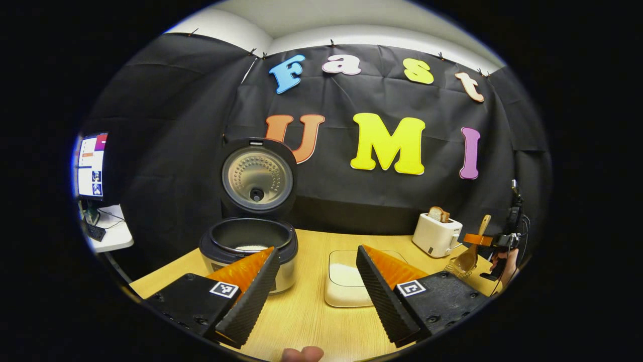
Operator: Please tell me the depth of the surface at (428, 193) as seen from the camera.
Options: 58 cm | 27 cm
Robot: 58 cm
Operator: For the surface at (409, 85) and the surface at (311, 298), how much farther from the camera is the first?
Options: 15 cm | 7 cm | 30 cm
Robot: 30 cm
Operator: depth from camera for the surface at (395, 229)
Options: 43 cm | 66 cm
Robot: 66 cm
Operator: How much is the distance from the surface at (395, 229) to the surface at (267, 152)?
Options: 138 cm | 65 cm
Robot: 65 cm
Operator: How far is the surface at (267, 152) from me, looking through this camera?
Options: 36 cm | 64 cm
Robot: 36 cm
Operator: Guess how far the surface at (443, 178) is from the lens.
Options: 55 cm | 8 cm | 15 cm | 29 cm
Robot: 55 cm
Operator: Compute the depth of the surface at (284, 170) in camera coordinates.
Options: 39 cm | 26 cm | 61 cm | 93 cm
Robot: 39 cm
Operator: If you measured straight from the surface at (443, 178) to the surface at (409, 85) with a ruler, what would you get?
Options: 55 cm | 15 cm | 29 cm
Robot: 55 cm
